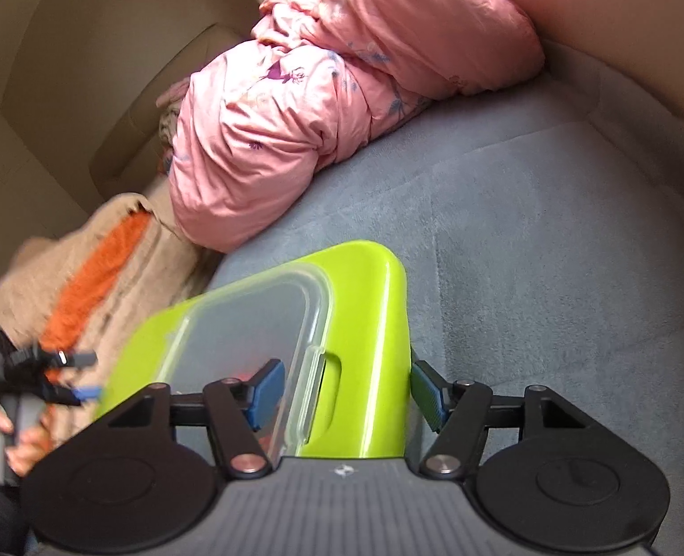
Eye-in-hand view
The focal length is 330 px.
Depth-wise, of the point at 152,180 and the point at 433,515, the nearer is the point at 433,515.
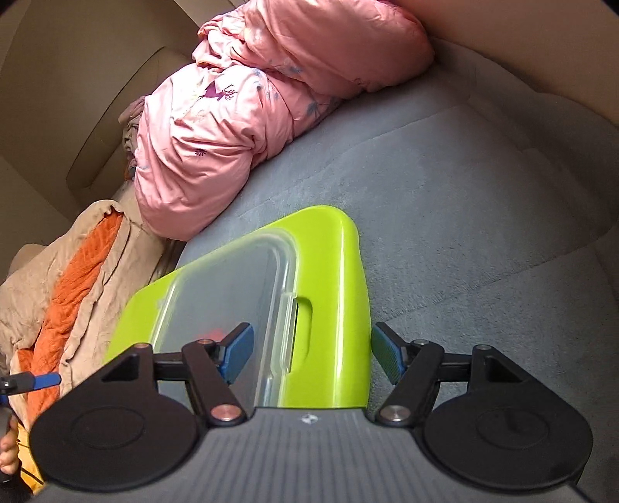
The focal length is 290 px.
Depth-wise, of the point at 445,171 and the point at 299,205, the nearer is the point at 445,171.
